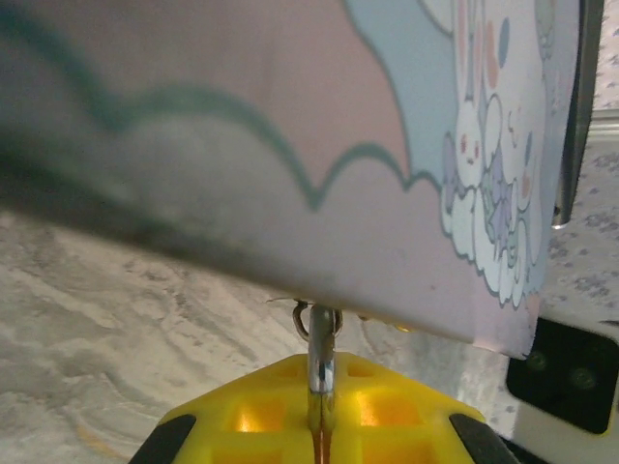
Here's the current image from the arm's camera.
> Please determine whether pixel x=571, y=249 is closer to the camera than pixel x=44, y=437.
No.
> Please determine whether pixel x=594, y=201 is closer to the camera than pixel x=156, y=352.
No.
> Please determine whether pixel x=602, y=146 is closer to the camera than pixel x=207, y=405.
No.
